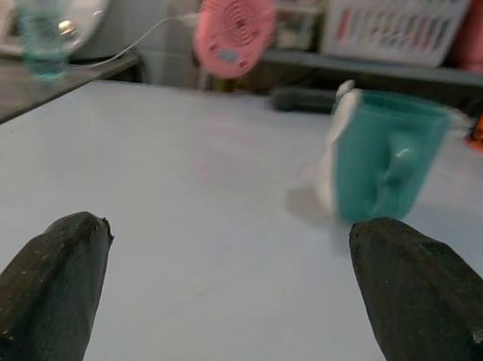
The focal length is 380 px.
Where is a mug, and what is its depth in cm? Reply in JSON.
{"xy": [381, 152], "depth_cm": 25.7}
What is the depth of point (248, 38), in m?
0.64
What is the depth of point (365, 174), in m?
0.27
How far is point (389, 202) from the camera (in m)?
0.26
